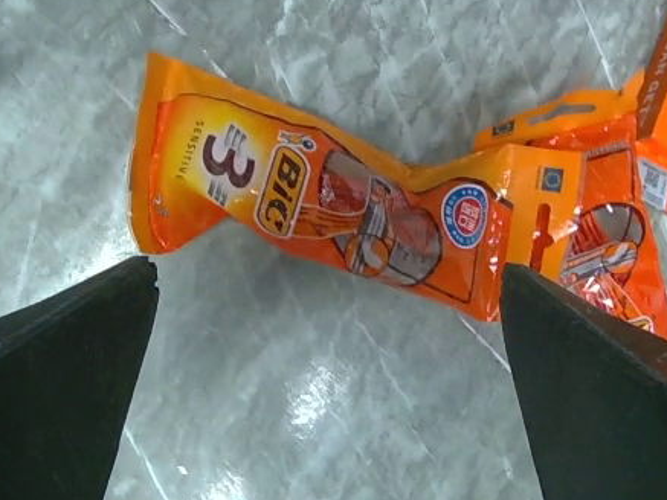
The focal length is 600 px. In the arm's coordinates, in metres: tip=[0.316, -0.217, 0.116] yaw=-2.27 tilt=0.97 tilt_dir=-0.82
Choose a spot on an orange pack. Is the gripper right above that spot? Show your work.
Orange pack: at (222, 153)
Going straight down, the gripper lands at: (292, 263)
Gap right in the picture ≈ -0.029 m
Gap up in the picture ≈ 0.039 m
Picture right, in the arm's axes = (cos(yaw), sin(yaw)) = (cos(-2.27), sin(-2.27)) = (-0.644, -0.765)
Picture up, in the arm's axes = (-sin(yaw), cos(yaw)) = (0.765, -0.644)
Move = gap right * picture right + gap up * picture up = -0.029 * (-0.644, -0.765) + 0.039 * (0.765, -0.644) = (0.049, -0.003) m
New position = tip + move = (0.316, -0.217) + (0.049, -0.003) = (0.365, -0.220) m
Length of the move = sqrt(0.049^2 + (-0.003)^2) = 0.049 m
Lined up (within 0.02 m)? 0.049 >= 0.02, so no
